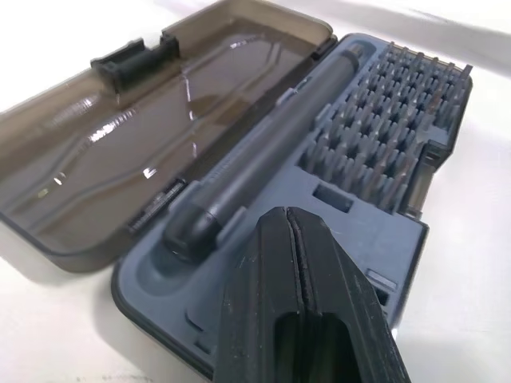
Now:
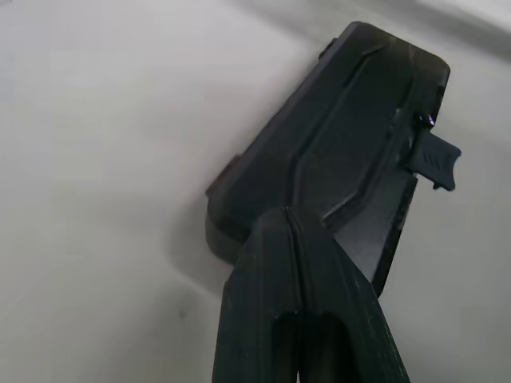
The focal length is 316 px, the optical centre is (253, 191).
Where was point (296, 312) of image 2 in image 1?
on the gripper
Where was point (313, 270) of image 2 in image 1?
on the gripper
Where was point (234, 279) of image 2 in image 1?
on the gripper
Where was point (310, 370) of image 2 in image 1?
on the gripper
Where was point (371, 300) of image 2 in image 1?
on the gripper
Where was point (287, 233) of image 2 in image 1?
on the gripper
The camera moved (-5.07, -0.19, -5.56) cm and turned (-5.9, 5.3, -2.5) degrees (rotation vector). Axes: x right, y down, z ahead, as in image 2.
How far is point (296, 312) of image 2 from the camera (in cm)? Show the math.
Same point in image 1: it moves with the camera, so can't triangulate
Estimated depth: about 5.7 cm
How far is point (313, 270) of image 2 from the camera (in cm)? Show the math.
Same point in image 1: it moves with the camera, so can't triangulate
Estimated depth: about 6.3 cm
